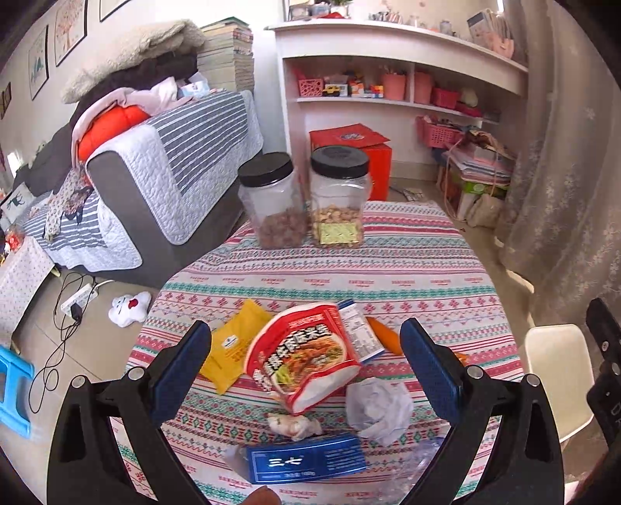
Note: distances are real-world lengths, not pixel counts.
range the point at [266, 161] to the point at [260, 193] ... 0.061 metres
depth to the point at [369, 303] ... 0.349 metres
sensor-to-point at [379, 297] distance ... 0.355 metres
